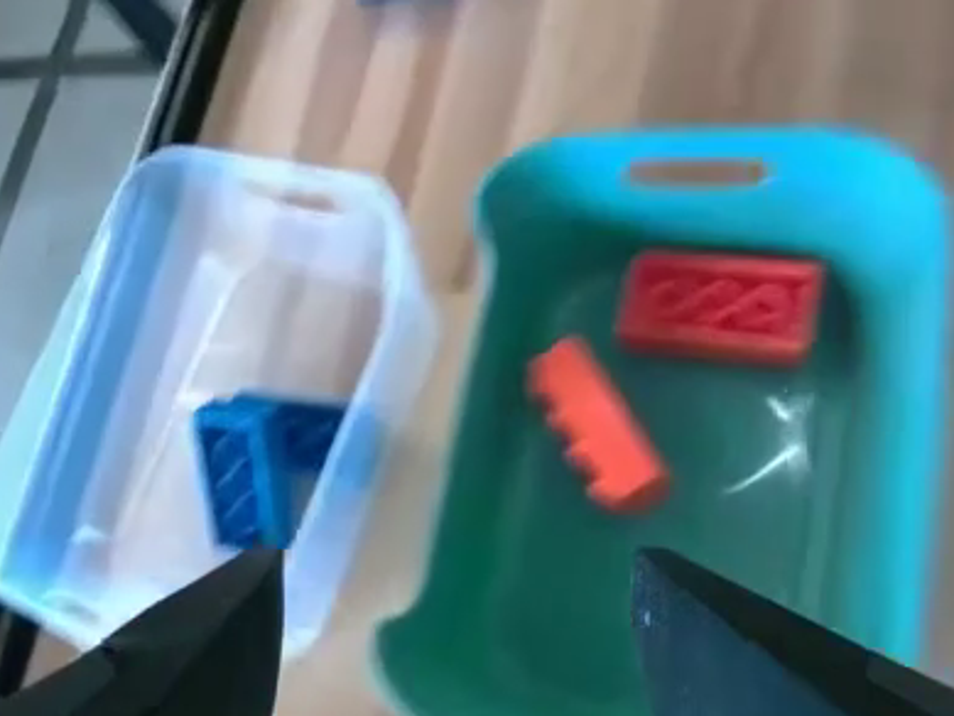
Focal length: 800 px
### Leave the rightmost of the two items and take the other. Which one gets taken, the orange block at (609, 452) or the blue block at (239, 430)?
the blue block

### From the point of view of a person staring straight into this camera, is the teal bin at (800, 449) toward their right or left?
left

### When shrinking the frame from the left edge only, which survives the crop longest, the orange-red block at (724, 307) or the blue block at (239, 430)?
the orange-red block

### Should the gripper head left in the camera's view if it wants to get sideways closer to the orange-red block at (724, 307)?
no

